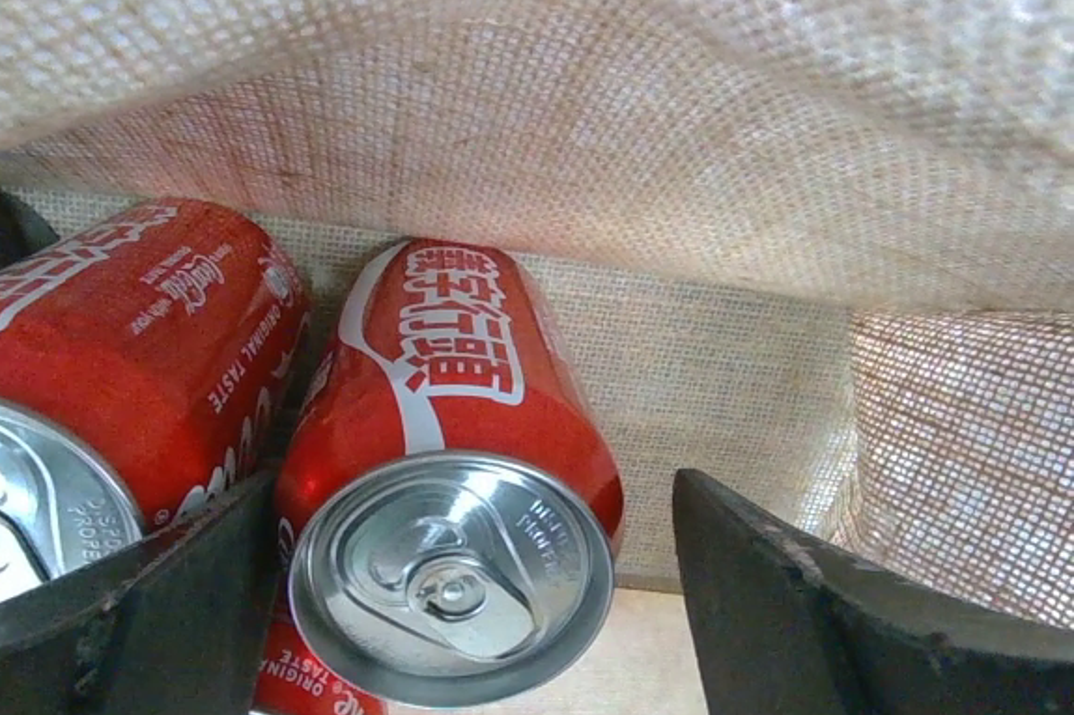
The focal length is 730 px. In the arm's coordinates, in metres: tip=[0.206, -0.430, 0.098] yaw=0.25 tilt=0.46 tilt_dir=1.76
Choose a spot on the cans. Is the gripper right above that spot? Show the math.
Cans: at (447, 501)
Spot straight below the gripper: (476, 480)
Gap right in the picture ≈ -0.005 m
Gap up in the picture ≈ 0.019 m (measured parallel to the ground, though from here the point appears below the landing spot)
Picture right, in the arm's axes = (cos(yaw), sin(yaw)) = (cos(0.25), sin(0.25)) = (0.969, 0.247)
Picture up, in the arm's axes = (-sin(yaw), cos(yaw)) = (-0.247, 0.969)
Move = gap right · picture right + gap up · picture up = -0.005 · (0.969, 0.247) + 0.019 · (-0.247, 0.969) = (-0.010, 0.017) m
Goal = tip + move = (0.206, -0.430) + (-0.010, 0.017) = (0.196, -0.413) m
Length of the move = √((-0.010)² + 0.017²) = 0.01972 m
Lined up (within 0.02 m)? 0.01972 < 0.02, so yes
